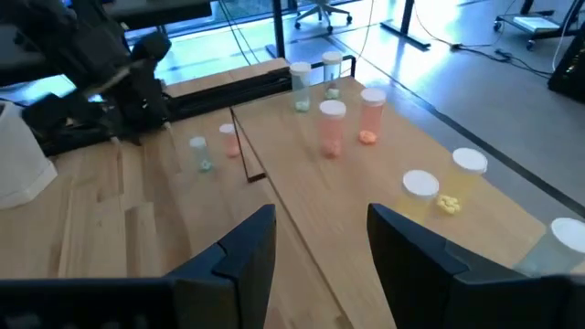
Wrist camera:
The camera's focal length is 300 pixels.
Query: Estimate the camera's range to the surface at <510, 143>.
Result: Estimated at 187 cm.
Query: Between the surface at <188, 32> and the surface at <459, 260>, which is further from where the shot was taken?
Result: My answer is the surface at <188, 32>.
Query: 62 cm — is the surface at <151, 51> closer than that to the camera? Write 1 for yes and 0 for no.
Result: 1
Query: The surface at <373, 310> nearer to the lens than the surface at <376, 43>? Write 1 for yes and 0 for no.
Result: 1
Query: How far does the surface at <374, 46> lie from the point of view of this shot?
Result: The camera is 305 cm from the surface at <374, 46>.
